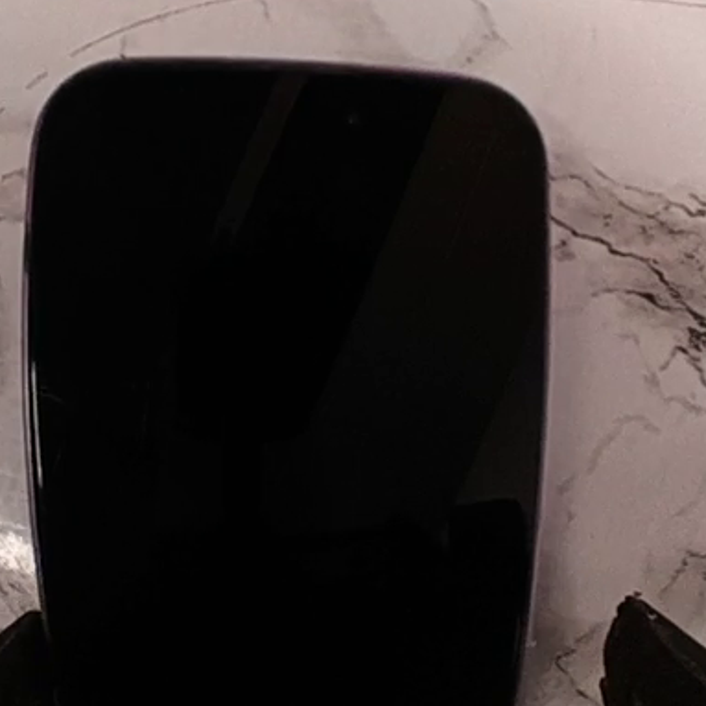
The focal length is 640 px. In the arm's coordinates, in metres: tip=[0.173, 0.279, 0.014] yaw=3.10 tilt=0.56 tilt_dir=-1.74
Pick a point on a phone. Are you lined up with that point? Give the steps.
Phone: at (284, 258)
Spot straight below the gripper: (336, 655)
Gap right in the image ≈ -0.008 m
Gap up in the image ≈ 0.061 m
Image right, in the arm's axes = (cos(yaw), sin(yaw)) = (cos(3.10), sin(3.10)) = (-0.999, 0.042)
Image up, in the arm's axes = (-sin(yaw), cos(yaw)) = (-0.042, -0.999)
Move = gap right × image right + gap up × image up = -0.008 × (-0.999, 0.042) + 0.061 × (-0.042, -0.999) = (0.005, -0.061) m
Target = tip + move = (0.173, 0.279) + (0.005, -0.061) = (0.178, 0.218) m
Distance to move = √(0.005² + (-0.061)²) = 0.061 m
Lined up (within 0.02 m)? 0.061 ≥ 0.02, so no
